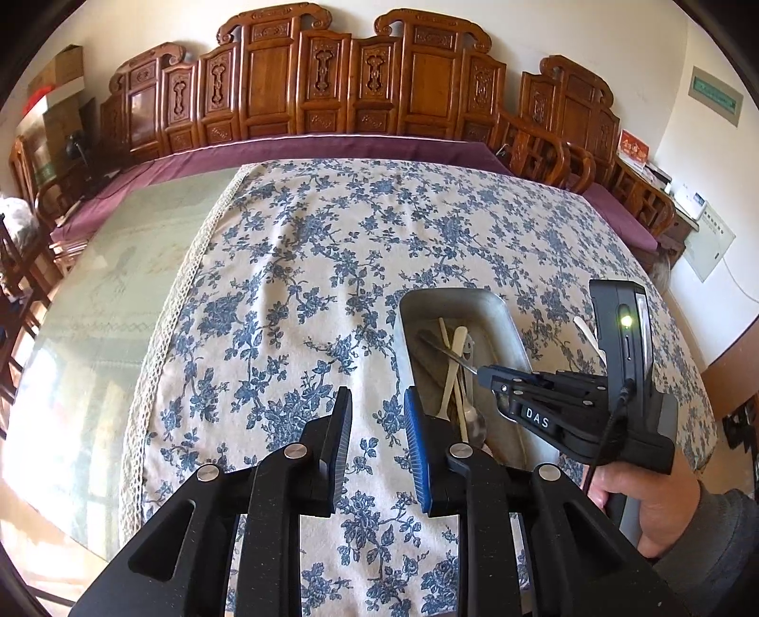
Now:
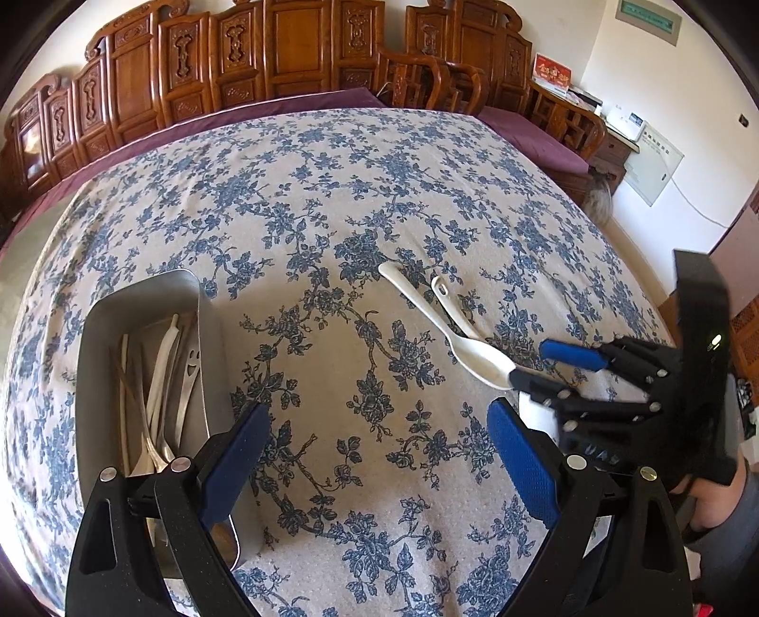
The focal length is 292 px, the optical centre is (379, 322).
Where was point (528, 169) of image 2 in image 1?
[625, 253]
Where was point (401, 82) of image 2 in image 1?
[522, 149]
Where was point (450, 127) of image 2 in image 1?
[573, 209]
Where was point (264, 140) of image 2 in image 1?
[451, 189]
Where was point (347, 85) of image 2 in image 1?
[468, 137]
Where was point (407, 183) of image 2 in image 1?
[564, 258]
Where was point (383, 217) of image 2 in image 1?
[558, 281]
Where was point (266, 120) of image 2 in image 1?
[440, 167]
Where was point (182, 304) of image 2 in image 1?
[463, 312]
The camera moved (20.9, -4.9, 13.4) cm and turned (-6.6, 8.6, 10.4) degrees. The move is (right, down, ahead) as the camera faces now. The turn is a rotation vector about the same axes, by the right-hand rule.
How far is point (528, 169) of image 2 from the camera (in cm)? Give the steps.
In image 1: (625, 253)
Lens distortion: too large to triangulate
Estimated depth ≈ 45.4 cm
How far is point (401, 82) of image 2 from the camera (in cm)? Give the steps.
In image 1: (522, 149)
Lens distortion: too large to triangulate
Estimated depth ≈ 73.2 cm
